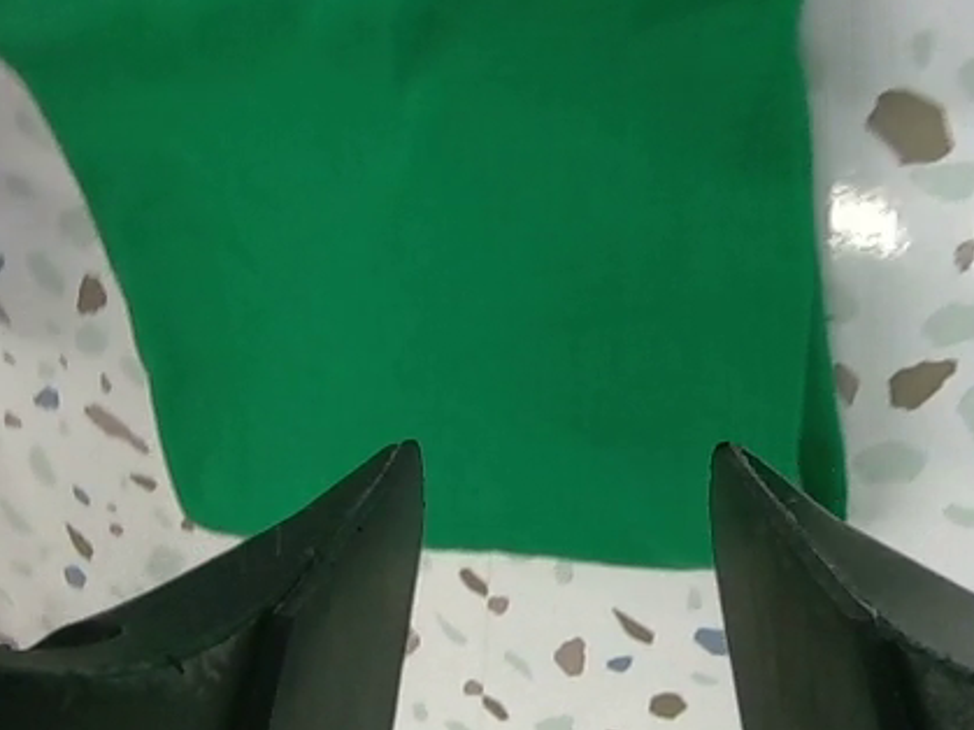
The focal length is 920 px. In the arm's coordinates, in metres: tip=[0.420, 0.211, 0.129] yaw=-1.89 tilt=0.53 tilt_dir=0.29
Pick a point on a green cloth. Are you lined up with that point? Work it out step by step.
Green cloth: at (438, 138)
Spot straight below the gripper: (683, 268)
Offset right in the image ≈ -0.065 m
Offset up in the image ≈ 0.028 m
Image right, in the arm's axes = (cos(yaw), sin(yaw)) = (cos(-1.89), sin(-1.89)) = (-0.314, -0.949)
Image up, in the arm's axes = (-sin(yaw), cos(yaw)) = (0.949, -0.314)
Move = offset right · image right + offset up · image up = -0.065 · (-0.314, -0.949) + 0.028 · (0.949, -0.314) = (0.047, 0.053) m
Target = tip + move = (0.420, 0.211) + (0.047, 0.053) = (0.467, 0.264) m
Distance to move = √(0.047² + 0.053²) = 0.071 m
Lined up (within 0.02 m)? 0.071 ≥ 0.02, so no
